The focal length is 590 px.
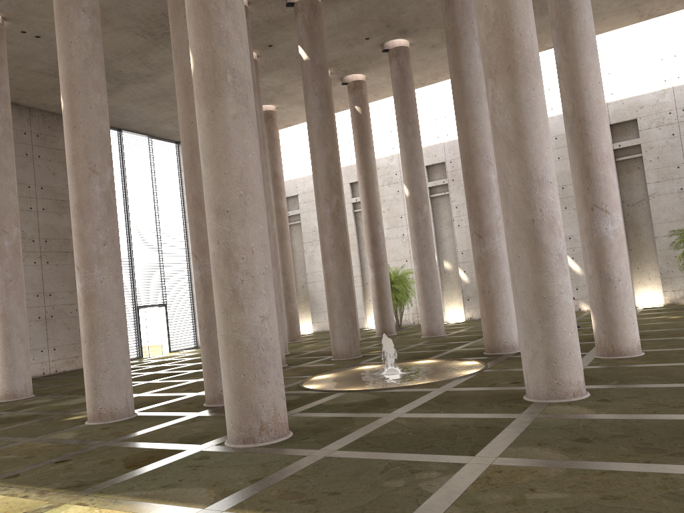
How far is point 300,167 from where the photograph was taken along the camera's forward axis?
3142 centimetres

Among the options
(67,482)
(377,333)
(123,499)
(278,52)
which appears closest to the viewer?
(123,499)

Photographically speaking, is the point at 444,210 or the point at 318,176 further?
the point at 444,210

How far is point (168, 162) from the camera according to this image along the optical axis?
29.7 metres

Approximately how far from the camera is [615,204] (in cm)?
1131

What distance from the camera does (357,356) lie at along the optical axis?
53.7ft

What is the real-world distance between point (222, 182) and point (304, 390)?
5326mm

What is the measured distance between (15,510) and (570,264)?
22678 mm

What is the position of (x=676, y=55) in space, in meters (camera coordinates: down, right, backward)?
(-7.65, 12.74, -22.57)

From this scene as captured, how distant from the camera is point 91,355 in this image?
1040 cm

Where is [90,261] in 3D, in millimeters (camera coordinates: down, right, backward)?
(89, -4454, -10491)

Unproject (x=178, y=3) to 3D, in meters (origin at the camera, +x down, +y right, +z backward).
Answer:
(-4.84, -3.12, -11.30)

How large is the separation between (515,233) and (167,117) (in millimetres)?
21642

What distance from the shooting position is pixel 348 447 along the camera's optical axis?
267 inches

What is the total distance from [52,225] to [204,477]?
20304 mm

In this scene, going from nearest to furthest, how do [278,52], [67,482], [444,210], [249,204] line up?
1. [67,482]
2. [249,204]
3. [278,52]
4. [444,210]

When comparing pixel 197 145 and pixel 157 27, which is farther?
pixel 157 27

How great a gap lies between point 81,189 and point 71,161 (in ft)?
1.86

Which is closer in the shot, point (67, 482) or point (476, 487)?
point (476, 487)

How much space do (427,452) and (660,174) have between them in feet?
68.2

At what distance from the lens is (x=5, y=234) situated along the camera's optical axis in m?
15.8

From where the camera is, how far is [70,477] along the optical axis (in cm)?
686

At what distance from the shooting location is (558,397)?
7.95 m
